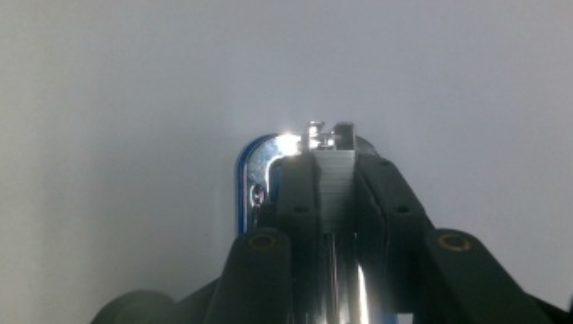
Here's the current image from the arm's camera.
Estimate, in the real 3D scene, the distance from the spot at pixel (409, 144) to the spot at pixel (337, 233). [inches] 3.2 inches
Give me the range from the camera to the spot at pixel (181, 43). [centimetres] 15.8 centimetres
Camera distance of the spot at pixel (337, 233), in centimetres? 9.1 centimetres
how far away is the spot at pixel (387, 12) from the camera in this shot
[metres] 0.173 metres
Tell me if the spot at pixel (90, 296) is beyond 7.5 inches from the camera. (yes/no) No
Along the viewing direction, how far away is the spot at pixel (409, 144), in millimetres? 157 millimetres
